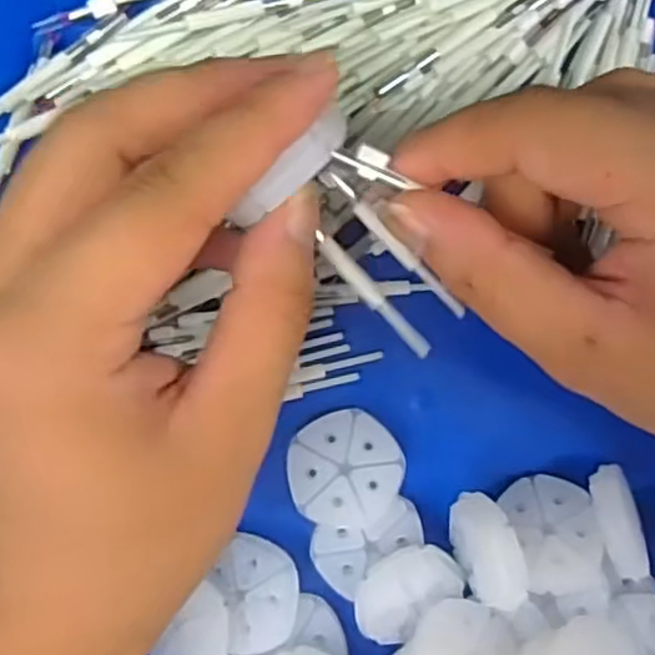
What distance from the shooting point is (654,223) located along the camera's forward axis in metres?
0.170

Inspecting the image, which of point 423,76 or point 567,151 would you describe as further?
point 423,76

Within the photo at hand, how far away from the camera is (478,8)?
25.4 cm

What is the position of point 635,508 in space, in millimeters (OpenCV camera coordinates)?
(112, 65, 283)

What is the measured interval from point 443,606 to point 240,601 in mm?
67

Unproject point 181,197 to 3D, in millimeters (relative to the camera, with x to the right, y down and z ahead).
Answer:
(-30, -27, 167)

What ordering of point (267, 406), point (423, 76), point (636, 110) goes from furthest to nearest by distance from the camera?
point (423, 76) → point (267, 406) → point (636, 110)

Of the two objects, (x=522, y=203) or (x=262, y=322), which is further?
(x=522, y=203)

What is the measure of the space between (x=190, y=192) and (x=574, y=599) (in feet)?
0.645

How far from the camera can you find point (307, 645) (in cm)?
27.6

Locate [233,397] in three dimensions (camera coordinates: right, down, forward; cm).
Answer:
(-2.1, 1.6, 18.6)

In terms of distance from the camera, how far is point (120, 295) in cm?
16.8

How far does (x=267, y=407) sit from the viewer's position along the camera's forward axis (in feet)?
0.633

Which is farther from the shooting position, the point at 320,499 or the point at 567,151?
the point at 320,499

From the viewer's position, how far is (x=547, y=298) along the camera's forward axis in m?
0.191

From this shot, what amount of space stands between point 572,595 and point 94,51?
0.236 meters

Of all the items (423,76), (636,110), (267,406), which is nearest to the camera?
(636,110)

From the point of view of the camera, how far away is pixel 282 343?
0.627ft

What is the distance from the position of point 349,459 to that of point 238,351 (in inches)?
3.76

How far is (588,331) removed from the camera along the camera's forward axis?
0.623 feet

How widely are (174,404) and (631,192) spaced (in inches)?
4.46

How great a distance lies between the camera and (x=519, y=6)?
25.6 centimetres

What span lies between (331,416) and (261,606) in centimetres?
6.7
